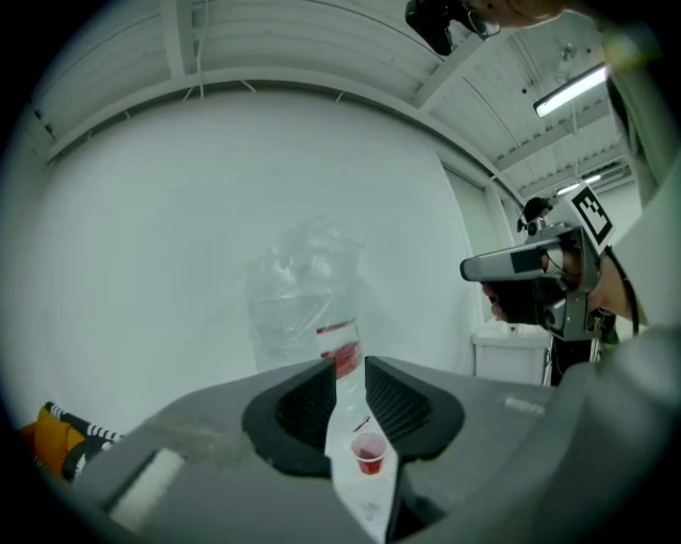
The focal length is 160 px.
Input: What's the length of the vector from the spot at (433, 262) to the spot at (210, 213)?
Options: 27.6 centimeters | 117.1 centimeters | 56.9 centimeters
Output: 117.1 centimeters
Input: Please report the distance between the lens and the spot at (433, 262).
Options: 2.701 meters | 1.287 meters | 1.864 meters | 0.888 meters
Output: 0.888 meters
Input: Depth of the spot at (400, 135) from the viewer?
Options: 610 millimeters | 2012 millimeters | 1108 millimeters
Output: 1108 millimeters
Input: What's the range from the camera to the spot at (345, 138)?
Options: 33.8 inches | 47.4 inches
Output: 33.8 inches
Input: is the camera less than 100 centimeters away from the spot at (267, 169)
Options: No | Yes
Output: Yes
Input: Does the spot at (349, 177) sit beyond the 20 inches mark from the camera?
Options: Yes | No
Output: Yes
